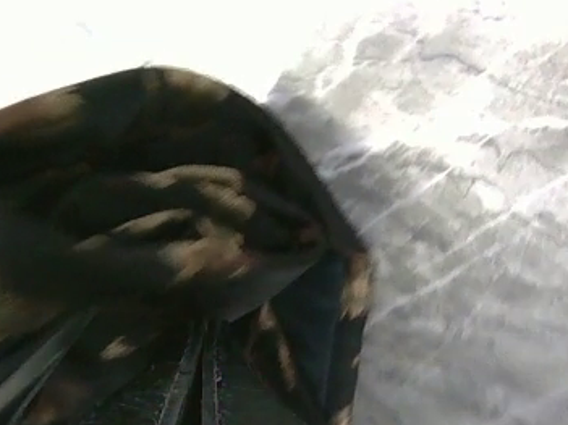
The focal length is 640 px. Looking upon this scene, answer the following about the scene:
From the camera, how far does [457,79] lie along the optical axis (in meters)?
0.133

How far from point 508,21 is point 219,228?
67 millimetres

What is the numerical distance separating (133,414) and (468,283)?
0.084 metres

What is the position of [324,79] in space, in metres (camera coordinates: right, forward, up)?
(0.009, 0.149, 0.030)

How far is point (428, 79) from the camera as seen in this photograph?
0.136 meters

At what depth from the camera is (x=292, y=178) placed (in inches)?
5.71

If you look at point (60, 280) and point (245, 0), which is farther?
point (245, 0)

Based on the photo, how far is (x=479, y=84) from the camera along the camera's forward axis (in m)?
0.131

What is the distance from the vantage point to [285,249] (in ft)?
0.438

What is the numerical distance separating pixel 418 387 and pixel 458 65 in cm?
7.5

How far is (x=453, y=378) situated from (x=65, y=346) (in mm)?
89

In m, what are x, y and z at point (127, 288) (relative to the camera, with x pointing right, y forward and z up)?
(-0.029, 0.117, -0.014)

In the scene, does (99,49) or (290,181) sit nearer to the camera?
(290,181)

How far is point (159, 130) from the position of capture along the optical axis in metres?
0.131

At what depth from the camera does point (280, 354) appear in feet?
0.474

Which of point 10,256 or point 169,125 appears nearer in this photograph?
point 10,256

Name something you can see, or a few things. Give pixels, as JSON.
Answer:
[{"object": "tie", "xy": [159, 210]}]

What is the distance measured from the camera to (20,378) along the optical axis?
100mm
